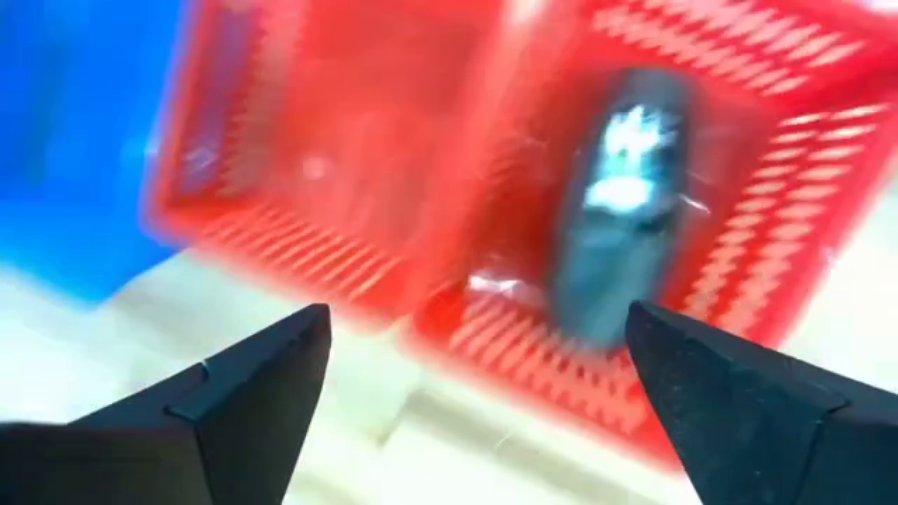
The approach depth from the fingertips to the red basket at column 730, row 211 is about 3 inches.
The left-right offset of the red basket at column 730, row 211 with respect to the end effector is 4 inches to the right.
